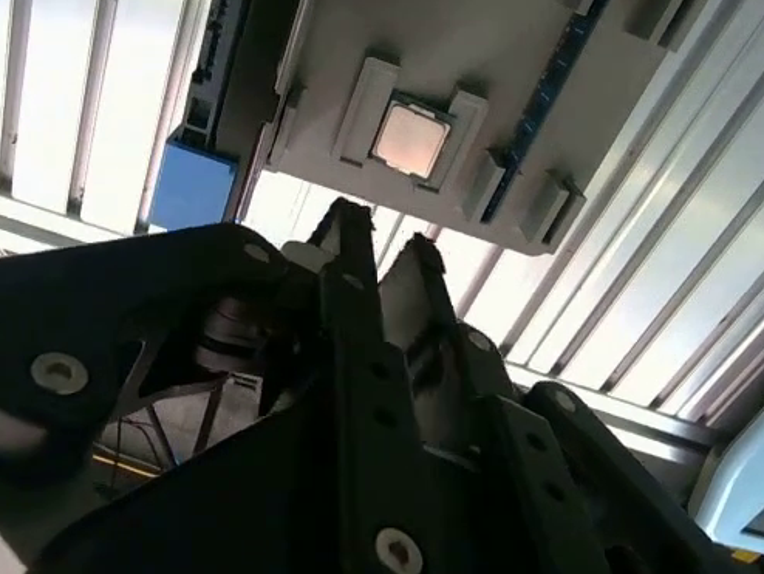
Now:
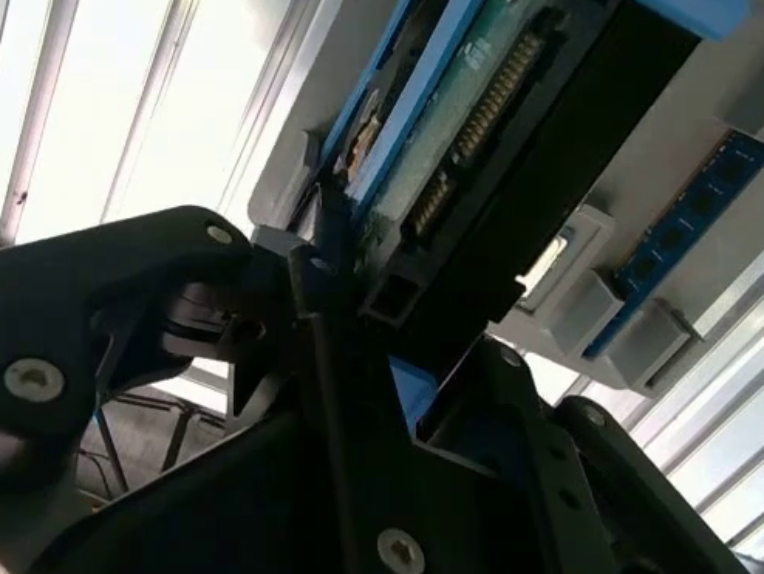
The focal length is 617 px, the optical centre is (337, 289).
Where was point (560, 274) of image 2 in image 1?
[453, 155]
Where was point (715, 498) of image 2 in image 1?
[640, 355]
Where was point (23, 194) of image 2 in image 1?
[15, 135]
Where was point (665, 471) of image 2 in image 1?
[591, 332]
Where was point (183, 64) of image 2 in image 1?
[122, 13]
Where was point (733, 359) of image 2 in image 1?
[628, 221]
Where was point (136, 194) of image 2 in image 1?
[103, 126]
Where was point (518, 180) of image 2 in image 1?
[254, 16]
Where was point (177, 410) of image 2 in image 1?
hidden
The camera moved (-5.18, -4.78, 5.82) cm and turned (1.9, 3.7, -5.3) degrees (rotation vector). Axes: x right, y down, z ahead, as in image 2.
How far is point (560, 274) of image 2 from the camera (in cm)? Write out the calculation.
Match in image 1: (453, 155)
Lens distortion: small
Corrected for the turn = (453, 155) rotated by (-1.9, -3.7, 5.3) degrees = (422, 187)
Shift in x = 422 - 560 = -138 px
Pixels from centre = 422 - 337 = 85 px
Depth = (focal length × move right - pixels from centre × move ahead) / shift = (617 × (-5.18) - 85 × 5.82) / (-138) = (-3196.06 - 494.7) / (-138) = -3690.76 / (-138) = 26.7 cm
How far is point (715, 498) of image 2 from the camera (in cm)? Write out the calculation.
Match in image 1: (640, 355)
Lens distortion: small
Corrected for the turn = (640, 355) rotated by (-1.9, -3.7, 5.3) degrees = (585, 399)
Shift in x = 585 - 715 = -130 px
Pixels from centre = 585 - 337 = 248 px
Depth = (focal length × move right - pixels from centre × move ahead) / shift = (617 × (-5.18) - 248 × 5.82) / (-130) = (-3196.06 - 1443.36) / (-130) = -4639.42 / (-130) = 35.7 cm
